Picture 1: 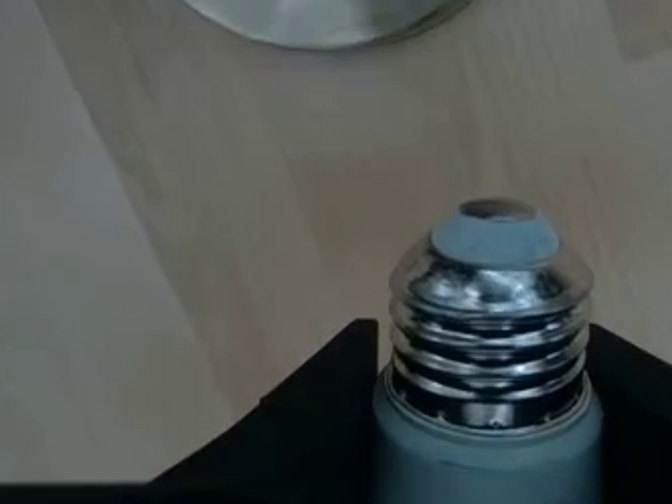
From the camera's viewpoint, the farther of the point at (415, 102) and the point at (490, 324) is the point at (415, 102).
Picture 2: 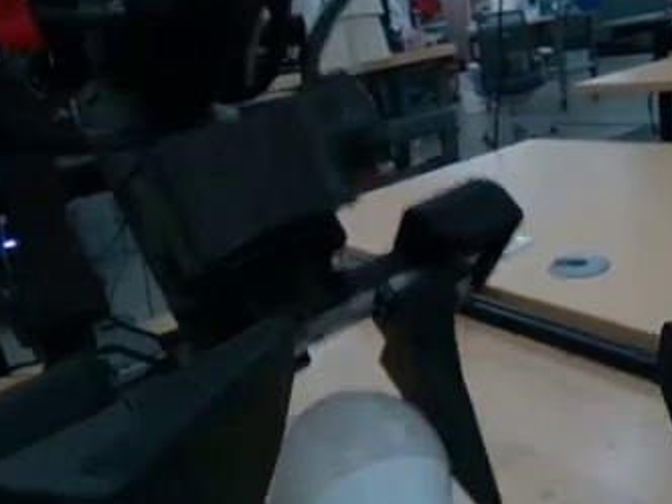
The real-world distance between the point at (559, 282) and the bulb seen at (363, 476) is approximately 23.9 inches.
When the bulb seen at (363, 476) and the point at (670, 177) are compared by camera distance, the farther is the point at (670, 177).
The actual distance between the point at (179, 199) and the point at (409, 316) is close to 3.3 inches.
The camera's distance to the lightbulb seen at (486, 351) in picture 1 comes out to 2.9 inches.
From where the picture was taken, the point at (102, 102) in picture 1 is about 6.4 inches away.
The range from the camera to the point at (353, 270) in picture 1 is 6.3 inches.
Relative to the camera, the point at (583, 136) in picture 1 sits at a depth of 5.6 inches.
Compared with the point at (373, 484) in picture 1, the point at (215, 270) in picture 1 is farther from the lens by 3.2 inches.
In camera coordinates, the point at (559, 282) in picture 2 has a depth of 29.2 inches.
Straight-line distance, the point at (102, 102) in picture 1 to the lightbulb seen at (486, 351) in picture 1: 4.8 inches.
